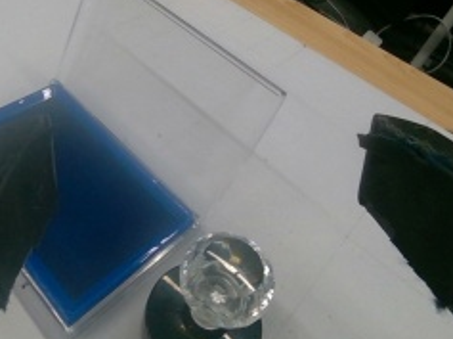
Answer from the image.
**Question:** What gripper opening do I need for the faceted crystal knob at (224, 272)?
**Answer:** About 3.4 centimetres.

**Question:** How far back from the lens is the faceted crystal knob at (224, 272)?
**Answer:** Approximately 14.7 centimetres.

